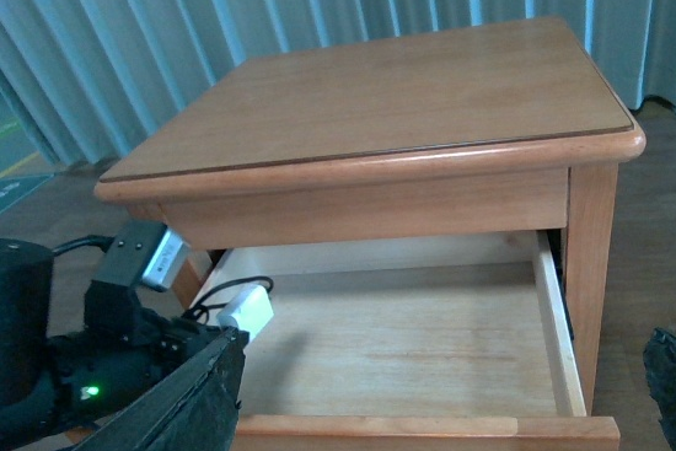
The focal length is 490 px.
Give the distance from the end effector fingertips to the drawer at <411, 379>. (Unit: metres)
Looks like 0.362m.
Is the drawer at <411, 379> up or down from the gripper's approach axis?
You'd move down.
